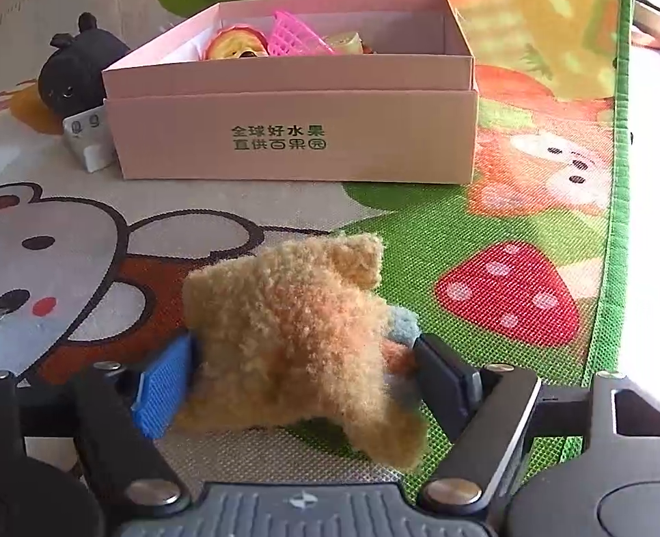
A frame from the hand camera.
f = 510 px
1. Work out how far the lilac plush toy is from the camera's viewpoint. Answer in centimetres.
Not in the image
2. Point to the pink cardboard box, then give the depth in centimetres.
x=296, y=129, 24 centimetres
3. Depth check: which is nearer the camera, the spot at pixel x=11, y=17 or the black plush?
black plush
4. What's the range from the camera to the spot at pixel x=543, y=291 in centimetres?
19
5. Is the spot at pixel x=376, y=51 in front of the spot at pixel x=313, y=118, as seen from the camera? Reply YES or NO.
NO
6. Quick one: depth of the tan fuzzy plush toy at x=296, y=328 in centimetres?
12
